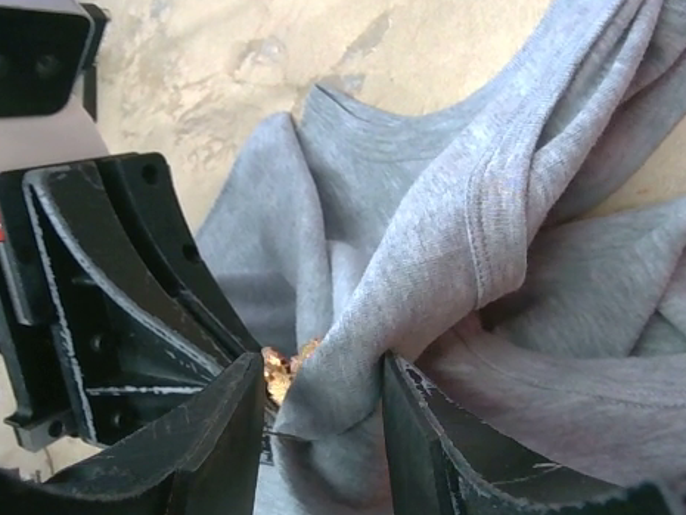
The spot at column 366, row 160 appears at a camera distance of 25.7 cm.
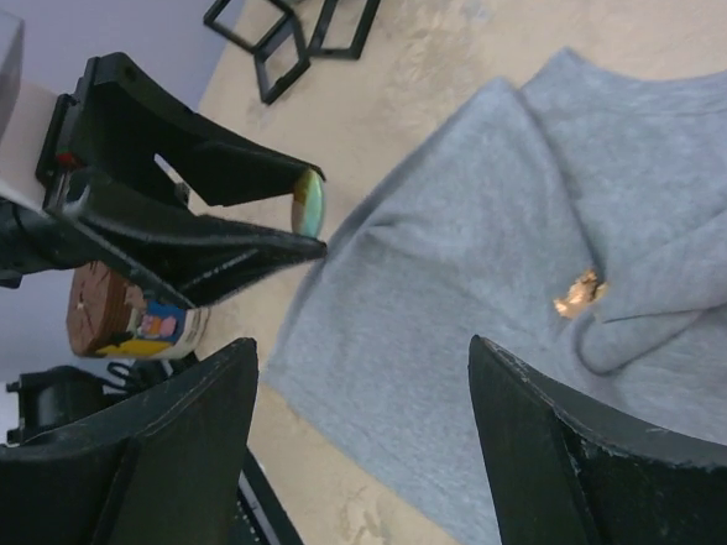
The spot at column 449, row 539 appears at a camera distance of 30.6 cm.
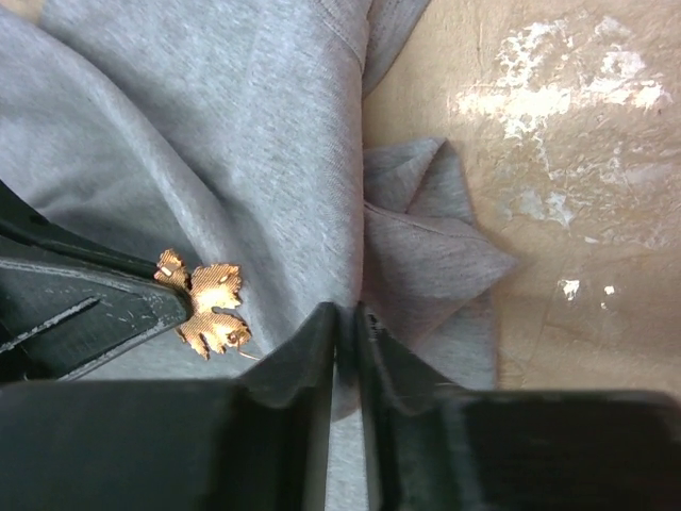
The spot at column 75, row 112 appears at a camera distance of 22.4 cm.
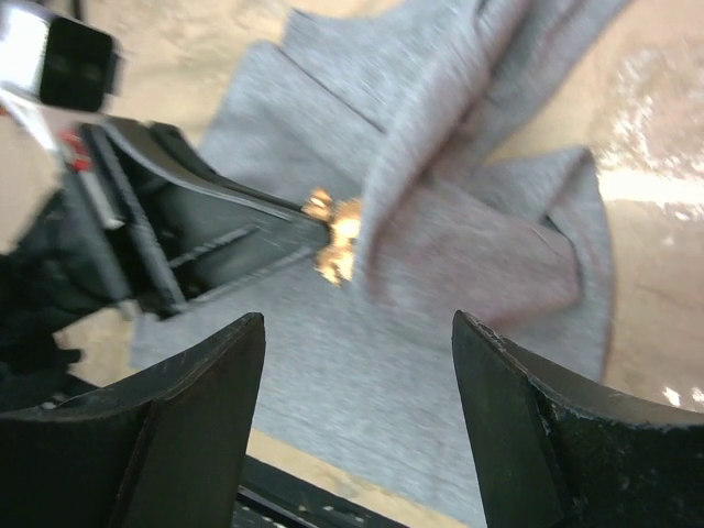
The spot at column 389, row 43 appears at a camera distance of 26.9 cm.
